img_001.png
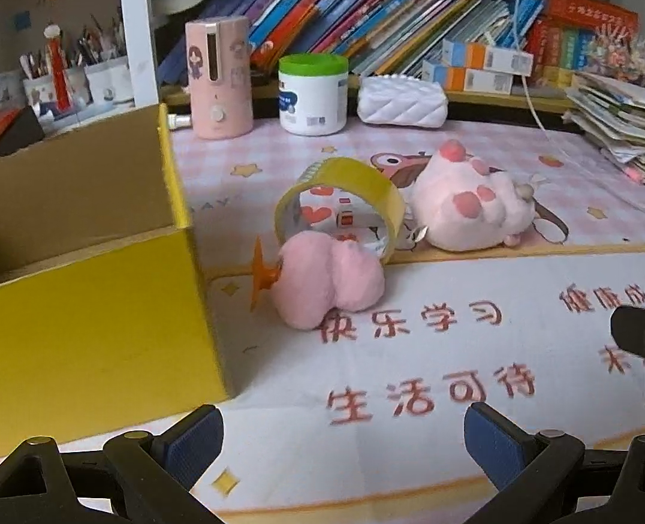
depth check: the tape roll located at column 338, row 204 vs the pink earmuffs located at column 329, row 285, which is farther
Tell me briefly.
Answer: The tape roll, I'd say.
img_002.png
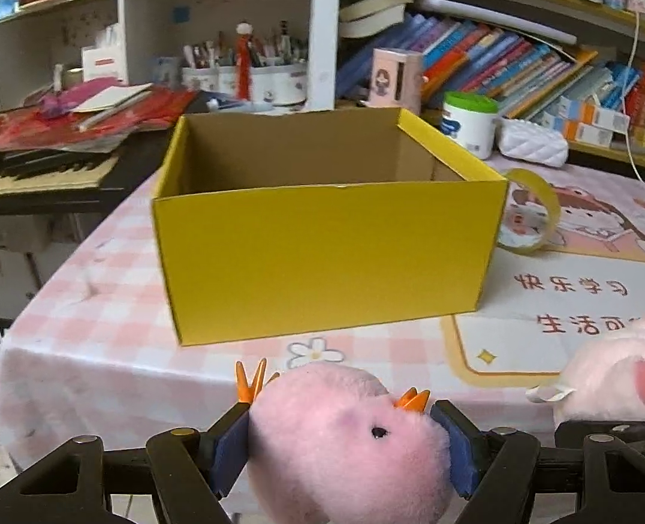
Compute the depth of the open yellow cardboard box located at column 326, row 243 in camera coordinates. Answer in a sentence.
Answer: It's about 28.6 cm away.
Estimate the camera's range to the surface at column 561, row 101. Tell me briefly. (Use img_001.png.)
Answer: Maybe 67.2 cm.
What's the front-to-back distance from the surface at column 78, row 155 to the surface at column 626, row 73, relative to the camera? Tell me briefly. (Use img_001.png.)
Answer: Around 30.9 cm, I think.
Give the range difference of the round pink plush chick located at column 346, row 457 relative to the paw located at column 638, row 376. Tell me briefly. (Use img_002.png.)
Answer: Approximately -3.1 cm.
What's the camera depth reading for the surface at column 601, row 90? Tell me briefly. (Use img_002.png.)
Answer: 74.1 cm.
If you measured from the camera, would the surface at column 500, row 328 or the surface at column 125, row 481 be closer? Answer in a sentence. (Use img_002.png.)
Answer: That's the surface at column 125, row 481.
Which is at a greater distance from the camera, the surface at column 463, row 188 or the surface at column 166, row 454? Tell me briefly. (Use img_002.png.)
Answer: Probably the surface at column 463, row 188.
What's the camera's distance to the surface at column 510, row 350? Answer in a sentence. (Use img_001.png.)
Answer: It's about 27.6 cm away.
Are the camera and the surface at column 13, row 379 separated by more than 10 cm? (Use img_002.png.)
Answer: Yes
